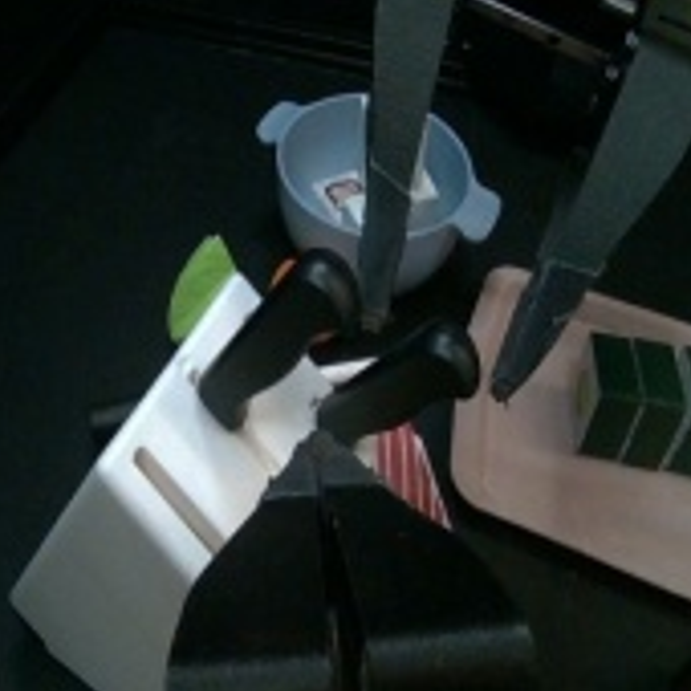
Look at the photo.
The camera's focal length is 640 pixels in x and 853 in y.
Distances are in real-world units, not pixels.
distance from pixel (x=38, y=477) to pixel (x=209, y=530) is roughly 0.19 metres
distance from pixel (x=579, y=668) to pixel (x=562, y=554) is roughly 0.04 metres
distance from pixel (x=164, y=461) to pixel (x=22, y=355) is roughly 0.23 metres
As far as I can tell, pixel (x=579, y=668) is 0.28 metres from the camera.
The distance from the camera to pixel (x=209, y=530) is 0.16 metres.
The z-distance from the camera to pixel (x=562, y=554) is 0.31 metres.
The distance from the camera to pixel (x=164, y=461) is 0.16 metres.
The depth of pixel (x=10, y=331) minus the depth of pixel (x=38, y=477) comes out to 0.05 metres.
